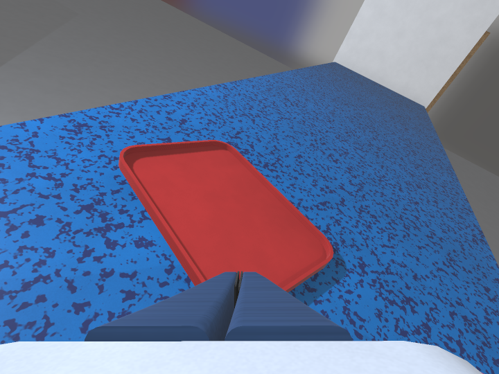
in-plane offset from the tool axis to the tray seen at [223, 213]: 2.1 centimeters to the left; 2.6 centimeters up
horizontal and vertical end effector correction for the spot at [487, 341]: 21.8 centimeters to the right; 9.0 centimeters down
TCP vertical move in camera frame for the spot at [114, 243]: up
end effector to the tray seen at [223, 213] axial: 10.9 centimeters
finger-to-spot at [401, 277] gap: 21.2 centimeters
